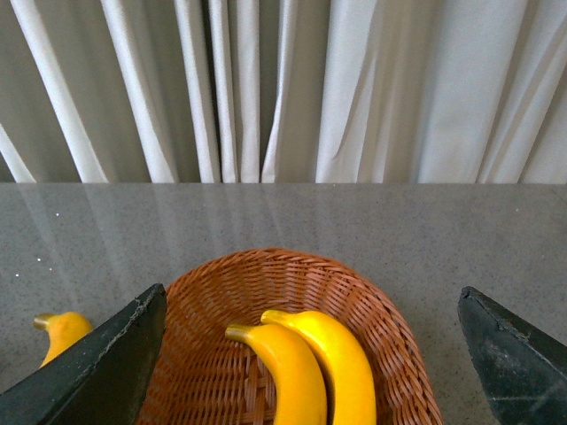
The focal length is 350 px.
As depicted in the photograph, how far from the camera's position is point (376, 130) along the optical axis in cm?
58.4

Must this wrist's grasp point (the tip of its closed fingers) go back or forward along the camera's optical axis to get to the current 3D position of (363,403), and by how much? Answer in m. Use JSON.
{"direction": "forward", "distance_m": 0.152}

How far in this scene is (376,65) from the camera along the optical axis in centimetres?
50.1

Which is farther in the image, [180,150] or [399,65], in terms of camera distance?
[180,150]

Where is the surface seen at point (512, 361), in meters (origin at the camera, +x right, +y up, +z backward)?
(0.052, -0.033, -0.079)

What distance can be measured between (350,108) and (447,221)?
0.748ft

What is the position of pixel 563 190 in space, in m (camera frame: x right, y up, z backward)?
(0.487, 0.045, -0.606)

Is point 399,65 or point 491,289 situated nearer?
point 491,289

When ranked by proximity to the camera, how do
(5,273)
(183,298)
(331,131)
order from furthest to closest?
(331,131) → (5,273) → (183,298)

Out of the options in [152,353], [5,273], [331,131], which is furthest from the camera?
[331,131]

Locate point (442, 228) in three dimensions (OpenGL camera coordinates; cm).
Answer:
(23.5, -1.8, -51.8)

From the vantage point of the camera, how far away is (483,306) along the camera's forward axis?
8.9 centimetres

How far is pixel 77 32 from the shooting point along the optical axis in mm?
550

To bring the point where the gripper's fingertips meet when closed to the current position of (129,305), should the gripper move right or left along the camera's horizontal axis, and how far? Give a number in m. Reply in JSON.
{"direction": "left", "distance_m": 0.045}

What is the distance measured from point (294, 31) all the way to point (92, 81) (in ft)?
1.166

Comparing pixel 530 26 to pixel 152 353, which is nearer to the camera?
pixel 152 353

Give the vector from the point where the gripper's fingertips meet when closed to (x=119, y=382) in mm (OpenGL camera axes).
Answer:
(-43, -13, 25)

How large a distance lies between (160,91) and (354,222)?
1.272 ft

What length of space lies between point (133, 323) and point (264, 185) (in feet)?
1.878

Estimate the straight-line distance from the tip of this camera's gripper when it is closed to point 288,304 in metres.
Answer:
0.289

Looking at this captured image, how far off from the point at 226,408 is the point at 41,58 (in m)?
0.574

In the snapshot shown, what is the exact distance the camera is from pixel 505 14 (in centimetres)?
45.7

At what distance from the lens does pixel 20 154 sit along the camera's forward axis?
638 mm

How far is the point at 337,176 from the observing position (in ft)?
2.078

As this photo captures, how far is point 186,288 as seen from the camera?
1.138 feet

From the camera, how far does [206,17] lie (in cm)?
51.9

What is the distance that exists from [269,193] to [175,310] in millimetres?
324
